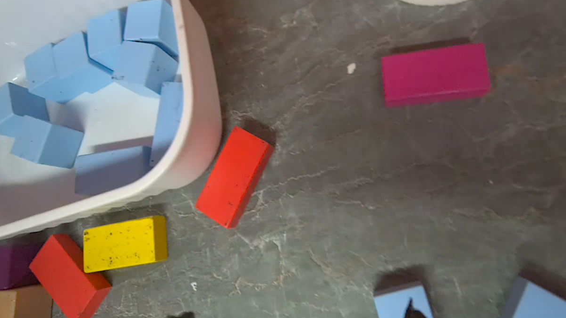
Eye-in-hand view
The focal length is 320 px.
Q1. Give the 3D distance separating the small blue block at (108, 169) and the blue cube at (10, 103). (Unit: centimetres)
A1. Estimated: 10.0 cm.

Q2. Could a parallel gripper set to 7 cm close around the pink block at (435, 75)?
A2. yes

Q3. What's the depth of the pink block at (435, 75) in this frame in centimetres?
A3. 19.6 cm.

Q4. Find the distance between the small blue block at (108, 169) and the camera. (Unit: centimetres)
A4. Close to 23.7 cm.

